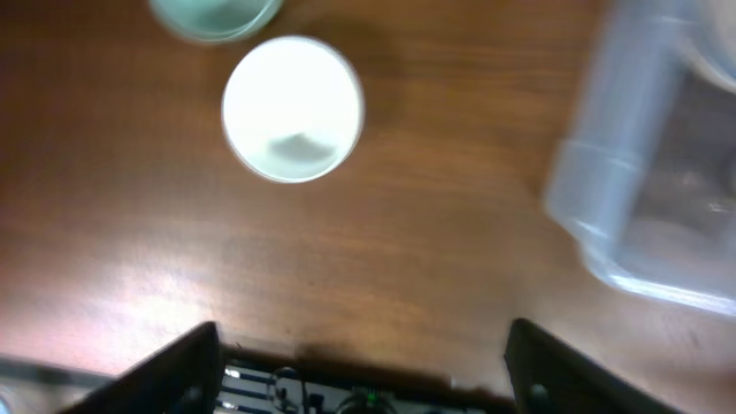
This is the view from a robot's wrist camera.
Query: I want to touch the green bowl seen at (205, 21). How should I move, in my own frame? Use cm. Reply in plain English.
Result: 15.6 centimetres to the left, 7.7 centimetres up and 32.3 centimetres forward from the fingertips.
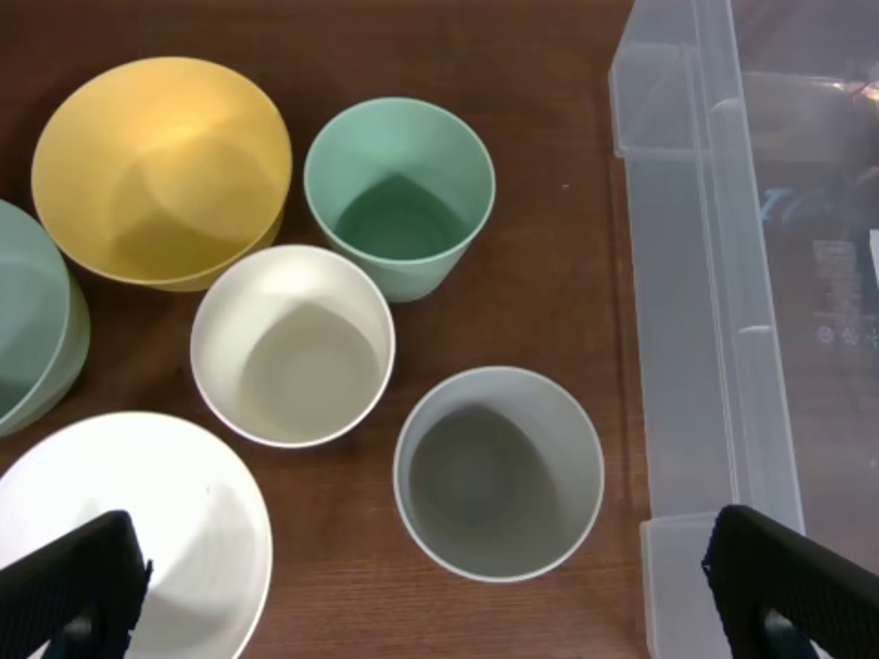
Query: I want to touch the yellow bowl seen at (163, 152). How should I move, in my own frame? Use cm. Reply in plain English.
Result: 14.9 centimetres to the left, 1.7 centimetres up and 26.8 centimetres forward from the fingertips.
